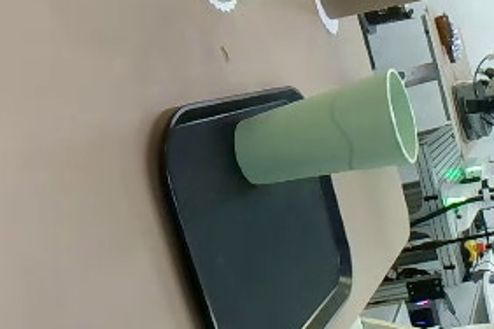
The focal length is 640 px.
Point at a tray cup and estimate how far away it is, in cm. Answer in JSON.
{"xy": [326, 126], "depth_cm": 54.6}
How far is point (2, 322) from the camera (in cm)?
31.0
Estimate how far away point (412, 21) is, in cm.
327.1
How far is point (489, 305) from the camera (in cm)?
262.8
